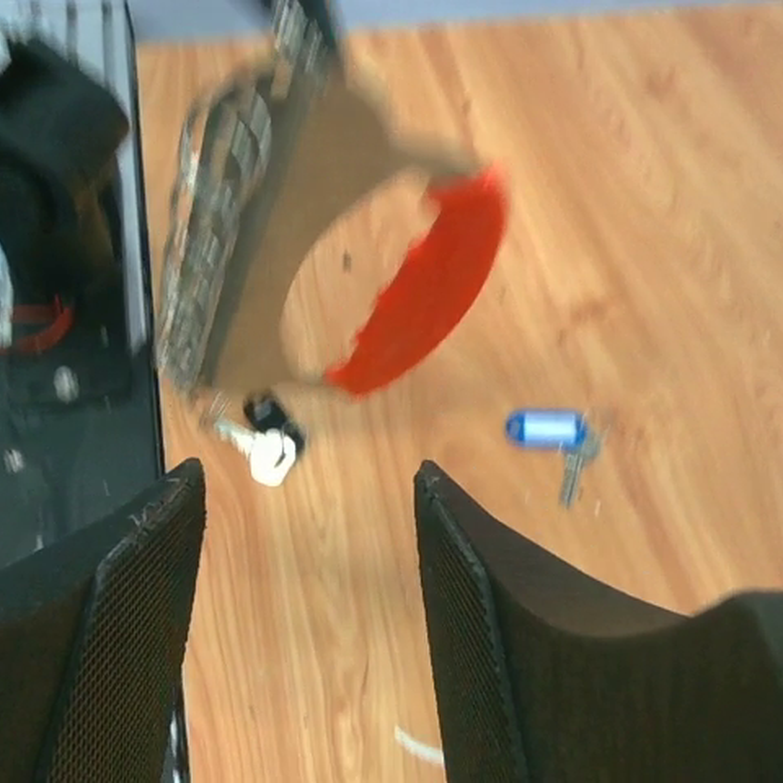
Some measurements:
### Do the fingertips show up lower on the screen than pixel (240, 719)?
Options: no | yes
no

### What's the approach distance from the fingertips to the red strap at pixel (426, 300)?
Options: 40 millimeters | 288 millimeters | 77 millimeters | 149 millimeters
77 millimeters

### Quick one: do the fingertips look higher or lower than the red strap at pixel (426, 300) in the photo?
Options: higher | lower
lower

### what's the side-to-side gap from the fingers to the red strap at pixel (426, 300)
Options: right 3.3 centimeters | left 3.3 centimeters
right 3.3 centimeters

